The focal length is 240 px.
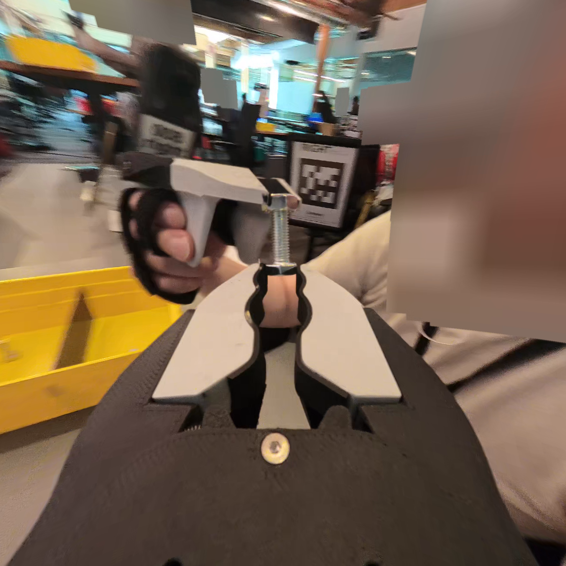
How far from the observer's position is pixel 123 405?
62 mm

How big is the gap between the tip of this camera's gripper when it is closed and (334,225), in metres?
0.785

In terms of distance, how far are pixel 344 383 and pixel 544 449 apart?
0.904 feet

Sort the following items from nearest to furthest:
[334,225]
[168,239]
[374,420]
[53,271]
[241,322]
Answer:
[374,420]
[241,322]
[168,239]
[53,271]
[334,225]

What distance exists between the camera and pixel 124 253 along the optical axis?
70.8 centimetres

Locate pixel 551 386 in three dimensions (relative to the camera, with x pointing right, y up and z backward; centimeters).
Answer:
(23.3, -8.9, -20.6)

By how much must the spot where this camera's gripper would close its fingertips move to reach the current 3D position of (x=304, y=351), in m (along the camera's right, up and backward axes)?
(0.007, -0.031, 0.068)

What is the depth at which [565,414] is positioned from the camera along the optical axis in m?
0.197

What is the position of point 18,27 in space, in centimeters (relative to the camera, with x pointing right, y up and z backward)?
(-395.0, 380.9, -354.5)

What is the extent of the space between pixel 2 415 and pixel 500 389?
541 millimetres

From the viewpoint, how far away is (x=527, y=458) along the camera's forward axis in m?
0.214

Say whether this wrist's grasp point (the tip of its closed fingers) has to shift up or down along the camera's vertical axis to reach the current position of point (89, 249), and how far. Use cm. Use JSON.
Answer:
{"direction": "up", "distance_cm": 9.2}

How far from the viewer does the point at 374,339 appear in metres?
0.081

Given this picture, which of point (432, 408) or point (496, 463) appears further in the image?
point (496, 463)

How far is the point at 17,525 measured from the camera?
0.239m

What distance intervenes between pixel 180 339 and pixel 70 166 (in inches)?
73.87

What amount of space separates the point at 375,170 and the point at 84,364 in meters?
1.731

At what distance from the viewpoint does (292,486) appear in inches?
1.76

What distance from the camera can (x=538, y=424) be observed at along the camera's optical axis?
0.685ft

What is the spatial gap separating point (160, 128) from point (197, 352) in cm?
20.0

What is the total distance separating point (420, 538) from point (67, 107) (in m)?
7.037

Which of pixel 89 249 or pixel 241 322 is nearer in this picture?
pixel 241 322

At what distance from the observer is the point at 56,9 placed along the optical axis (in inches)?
155.08

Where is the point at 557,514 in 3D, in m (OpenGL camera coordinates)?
(0.236, -0.199, -0.204)

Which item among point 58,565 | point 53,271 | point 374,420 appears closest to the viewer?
point 58,565

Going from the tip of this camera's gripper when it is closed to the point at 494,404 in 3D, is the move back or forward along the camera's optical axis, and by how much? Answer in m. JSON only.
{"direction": "forward", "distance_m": 0.092}

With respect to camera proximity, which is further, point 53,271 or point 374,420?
point 53,271
